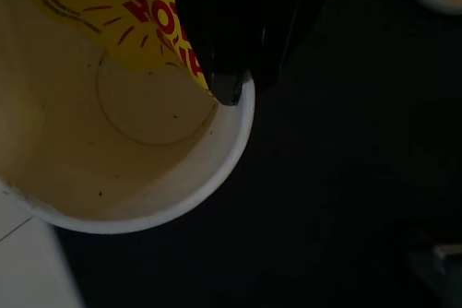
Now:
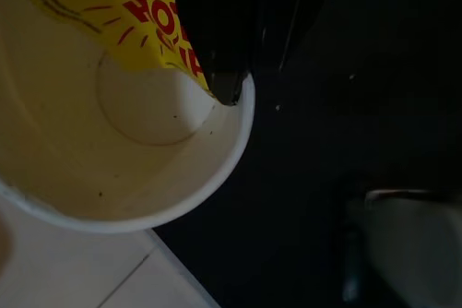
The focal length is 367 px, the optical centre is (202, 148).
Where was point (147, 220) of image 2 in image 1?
on the gripper
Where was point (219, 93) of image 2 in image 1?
on the gripper
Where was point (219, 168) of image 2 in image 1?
on the gripper
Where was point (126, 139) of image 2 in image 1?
moved
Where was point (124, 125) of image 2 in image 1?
moved
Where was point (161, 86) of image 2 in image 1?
moved
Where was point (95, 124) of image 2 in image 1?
moved
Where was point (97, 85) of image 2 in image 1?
moved
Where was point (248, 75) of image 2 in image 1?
on the gripper
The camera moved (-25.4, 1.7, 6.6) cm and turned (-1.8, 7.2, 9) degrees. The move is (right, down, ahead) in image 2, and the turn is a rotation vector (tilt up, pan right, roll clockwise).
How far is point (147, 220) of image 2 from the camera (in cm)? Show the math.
Match in image 1: it moves with the camera, so can't triangulate
Estimated depth ≈ 11.1 cm
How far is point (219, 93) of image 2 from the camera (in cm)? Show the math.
Match in image 1: it moves with the camera, so can't triangulate
Estimated depth ≈ 9.0 cm
